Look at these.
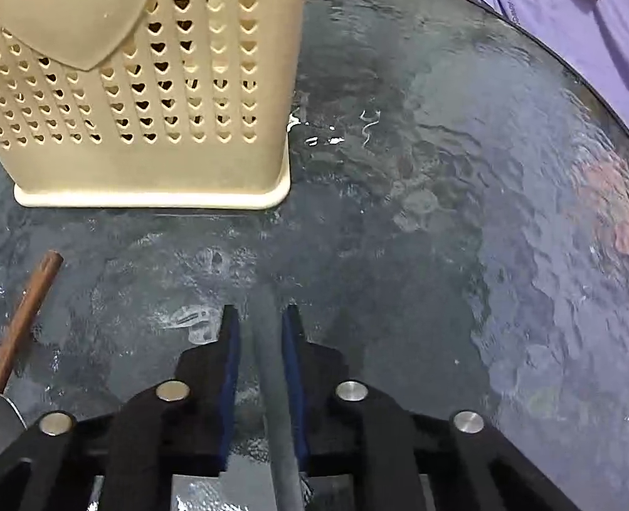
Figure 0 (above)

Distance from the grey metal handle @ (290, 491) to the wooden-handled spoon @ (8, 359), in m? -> 0.111
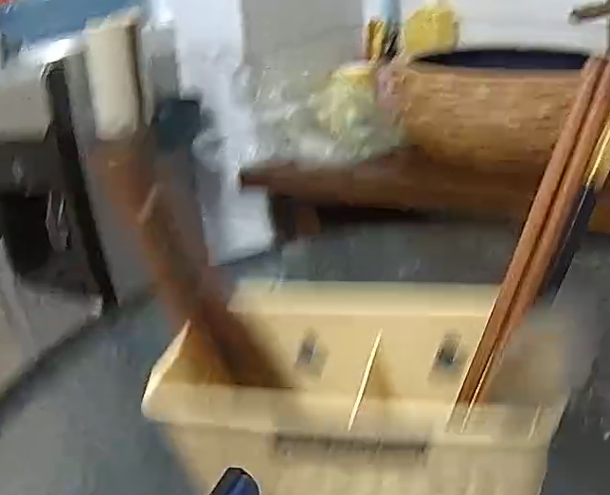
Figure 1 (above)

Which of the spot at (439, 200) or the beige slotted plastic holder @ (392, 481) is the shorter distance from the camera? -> beige slotted plastic holder @ (392, 481)
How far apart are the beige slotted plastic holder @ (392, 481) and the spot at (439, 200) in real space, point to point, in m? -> 0.635
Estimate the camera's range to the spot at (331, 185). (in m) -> 0.879
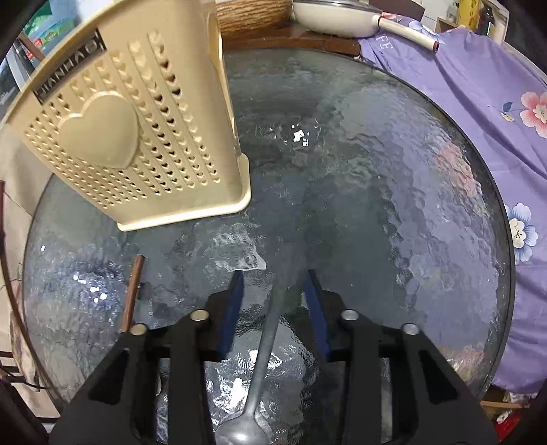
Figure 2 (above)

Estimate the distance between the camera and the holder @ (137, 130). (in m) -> 0.081
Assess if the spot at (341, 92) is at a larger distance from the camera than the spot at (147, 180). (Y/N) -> Y
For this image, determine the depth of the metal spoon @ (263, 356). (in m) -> 0.113
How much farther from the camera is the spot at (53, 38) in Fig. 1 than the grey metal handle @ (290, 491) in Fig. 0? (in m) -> 0.785
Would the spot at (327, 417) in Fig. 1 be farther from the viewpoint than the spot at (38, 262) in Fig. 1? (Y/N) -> N
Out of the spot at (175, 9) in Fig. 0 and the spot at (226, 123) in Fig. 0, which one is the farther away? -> spot at (226, 123) in Fig. 0
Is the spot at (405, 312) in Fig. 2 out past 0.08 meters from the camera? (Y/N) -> Y
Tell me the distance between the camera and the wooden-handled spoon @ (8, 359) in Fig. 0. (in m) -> 0.106
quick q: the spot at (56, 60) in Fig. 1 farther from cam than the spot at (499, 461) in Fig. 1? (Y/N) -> Y
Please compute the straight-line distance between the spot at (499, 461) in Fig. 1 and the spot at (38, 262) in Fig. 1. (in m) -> 1.109
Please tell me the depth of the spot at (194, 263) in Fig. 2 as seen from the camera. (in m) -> 0.146
